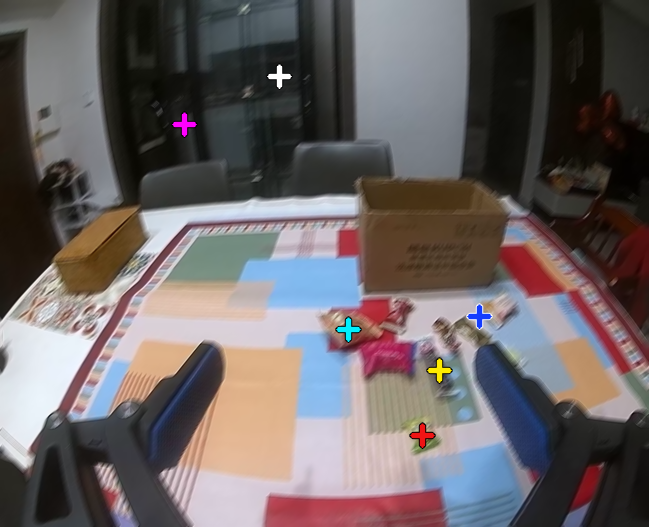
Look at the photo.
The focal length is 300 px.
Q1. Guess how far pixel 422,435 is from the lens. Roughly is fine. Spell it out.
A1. Twenty-seven centimetres

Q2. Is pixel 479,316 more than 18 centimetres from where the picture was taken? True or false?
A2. True

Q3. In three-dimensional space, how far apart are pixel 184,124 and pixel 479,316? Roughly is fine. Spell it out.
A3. One hundred eighty-seven centimetres

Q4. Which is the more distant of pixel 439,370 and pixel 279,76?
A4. Pixel 279,76

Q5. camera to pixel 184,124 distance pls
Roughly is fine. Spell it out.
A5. One hundred fifty-nine centimetres

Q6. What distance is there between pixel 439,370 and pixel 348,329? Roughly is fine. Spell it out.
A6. Thirteen centimetres

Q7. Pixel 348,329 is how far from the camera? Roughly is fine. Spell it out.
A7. Thirty-nine centimetres

